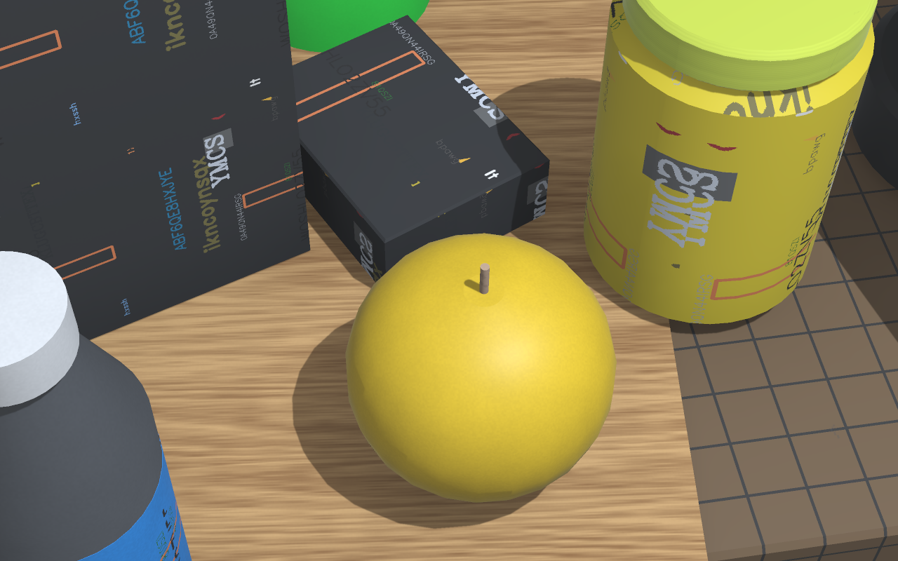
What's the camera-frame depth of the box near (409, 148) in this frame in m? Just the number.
0.496
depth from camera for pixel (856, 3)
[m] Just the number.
0.406
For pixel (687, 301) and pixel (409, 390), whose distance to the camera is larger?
pixel (687, 301)
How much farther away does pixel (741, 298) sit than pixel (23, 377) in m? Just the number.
0.177
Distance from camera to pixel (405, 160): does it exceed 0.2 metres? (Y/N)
Y.
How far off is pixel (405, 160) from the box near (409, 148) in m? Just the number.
0.006
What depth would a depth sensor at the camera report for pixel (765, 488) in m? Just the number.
0.452
